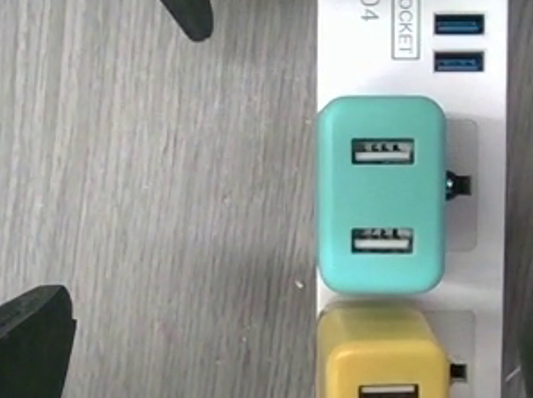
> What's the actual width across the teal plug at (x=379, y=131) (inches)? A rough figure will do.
Roughly 1 inch.
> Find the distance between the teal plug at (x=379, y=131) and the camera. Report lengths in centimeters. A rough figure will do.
Roughly 15 centimeters.
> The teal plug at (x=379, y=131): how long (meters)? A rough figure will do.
Roughly 0.04 meters.
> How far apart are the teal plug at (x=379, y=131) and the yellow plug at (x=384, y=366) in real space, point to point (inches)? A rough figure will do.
Roughly 2 inches.
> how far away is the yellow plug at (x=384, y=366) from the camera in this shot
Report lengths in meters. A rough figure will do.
Roughly 0.16 meters.
